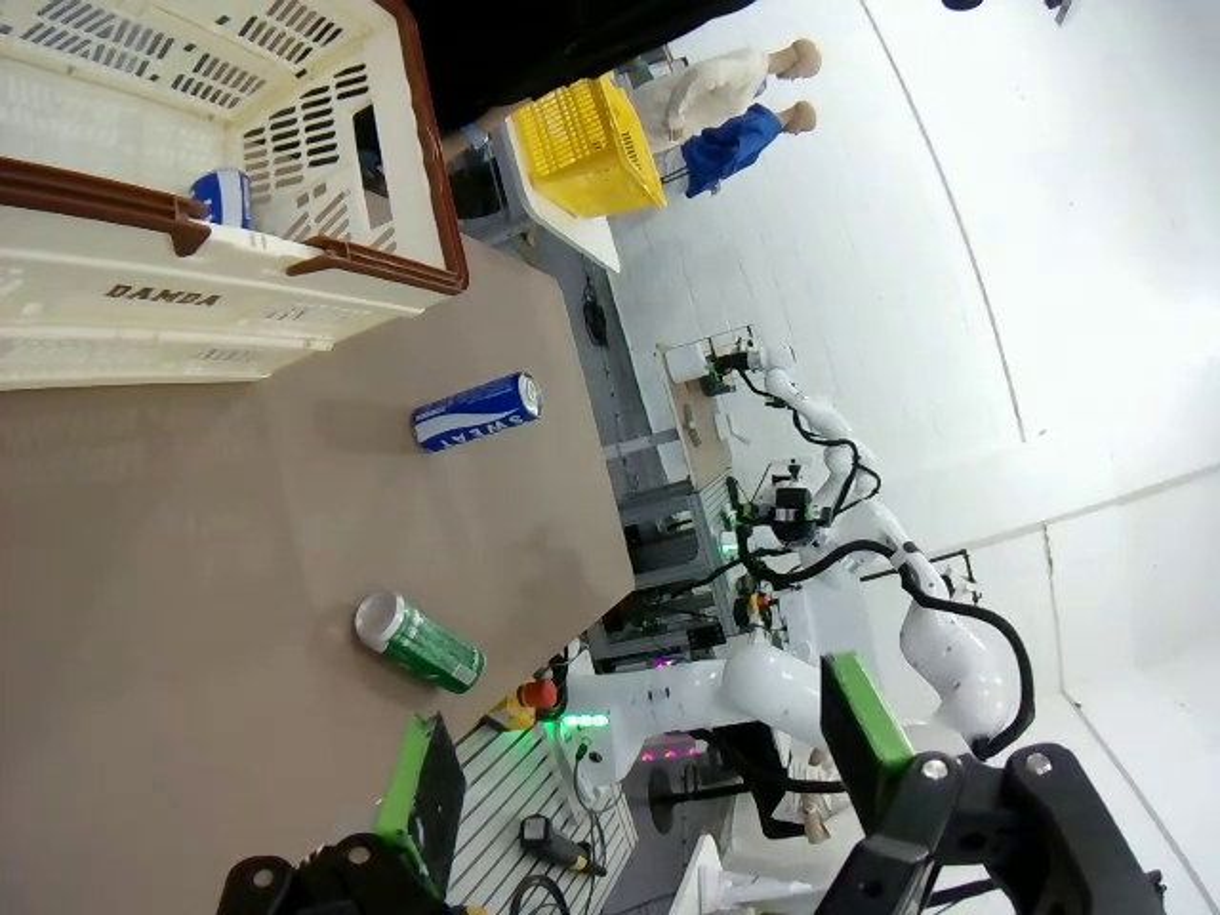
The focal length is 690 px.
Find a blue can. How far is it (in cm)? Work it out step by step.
Pixel: (477, 412)
Edge pixels: (412, 435), (539, 392)
Apparent size = sqrt((539 - 412)^2 + (435 - 392)^2) = 134 px
Actual size: about 14.3 cm
Distance from the camera = focal length * actual size / apparent size = 690 * 14.3 / 134 = 73.6 cm
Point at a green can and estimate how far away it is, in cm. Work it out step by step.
Pixel: (418, 643)
Edge pixels: (402, 668), (434, 620)
Apparent size = sqrt((434 - 402)^2 + (668 - 620)^2) = 58 px
Actual size: about 5.1 cm
Distance from the camera = focal length * actual size / apparent size = 690 * 5.1 / 58 = 60.7 cm
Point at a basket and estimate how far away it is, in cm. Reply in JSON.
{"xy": [191, 284], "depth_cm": 28.7}
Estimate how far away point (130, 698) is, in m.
0.33
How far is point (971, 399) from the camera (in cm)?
387.1
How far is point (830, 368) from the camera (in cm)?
414.4
